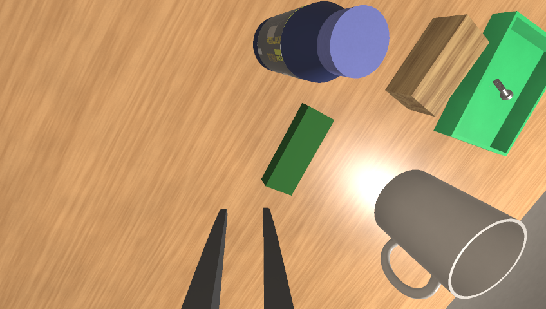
(1) How far do the arm's fingertips sit from the bolt at 503,91?
Options: 33.5 cm | 20.1 cm
Solution: 33.5 cm
(2) How far to go forward till I'm level with the block at 438,64?
Options: 13.9 cm | 9.0 cm
Solution: 13.9 cm
(3) Looking at the image, is the block at 438,64 situated on the gripper's left or right?
Options: left | right
Solution: right
(4) How far should you strafe to line up with the mug at 444,234?
Options: 16.9 cm to the left | 16.9 cm to the right
Solution: 16.9 cm to the right
(5) Left or right of the claw is the tray at 513,73?
Options: right | left
Solution: right
(6) Gripper aimed at the bottle at 323,42, within 3.6 cm?
Options: Yes | No
Solution: No
(7) Is the gap between the fingertips and the block at 297,149 smaller than 20 cm?
Options: Yes | No
Solution: Yes
